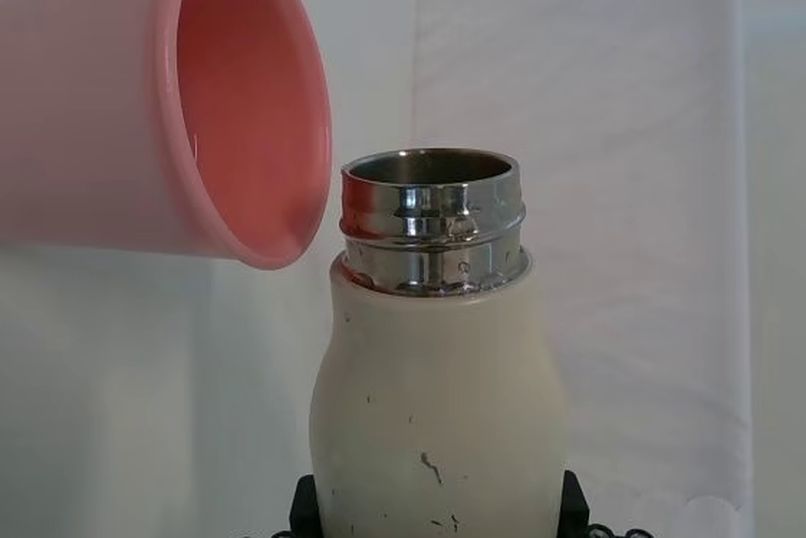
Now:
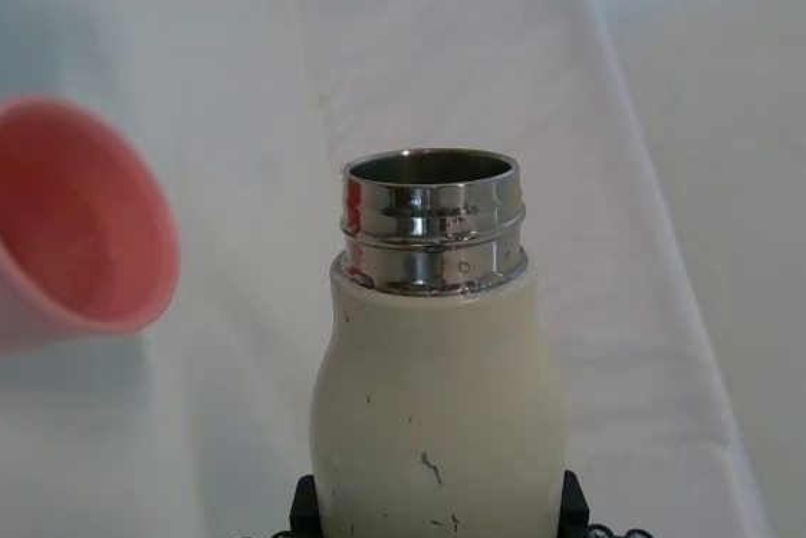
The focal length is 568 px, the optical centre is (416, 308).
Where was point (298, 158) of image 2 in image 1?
[383, 95]
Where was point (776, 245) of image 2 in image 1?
out of view
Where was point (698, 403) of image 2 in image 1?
[723, 459]
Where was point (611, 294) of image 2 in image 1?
[665, 325]
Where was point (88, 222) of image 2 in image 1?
[230, 107]
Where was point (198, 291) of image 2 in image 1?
hidden
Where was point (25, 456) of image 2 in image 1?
[76, 358]
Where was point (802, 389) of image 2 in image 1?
out of view
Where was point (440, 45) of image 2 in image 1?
[559, 16]
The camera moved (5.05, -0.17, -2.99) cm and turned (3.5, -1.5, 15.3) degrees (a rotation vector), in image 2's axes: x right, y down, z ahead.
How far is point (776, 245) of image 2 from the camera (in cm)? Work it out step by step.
Match in image 1: out of view, so can't triangulate
Depth by eye ≈ 55.2 cm
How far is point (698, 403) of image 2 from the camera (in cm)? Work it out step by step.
Match in image 1: (723, 459)
Lens distortion: small
With the camera's turn undone = (723, 459) rotated by (-3.5, 1.5, -15.3) degrees = (782, 407)
Parallax in x = 782 - 698 = 84 px
Pixels from centre = 782 - 416 = 366 px
Depth = (focal length * move right - pixels from centre * move ahead) / parallax = (568 * 5.05 - 366 * (-2.99)) / 84 = (2868.4 - (-1094.34)) / 84 = 3962.74 / 84 = 47.2 cm
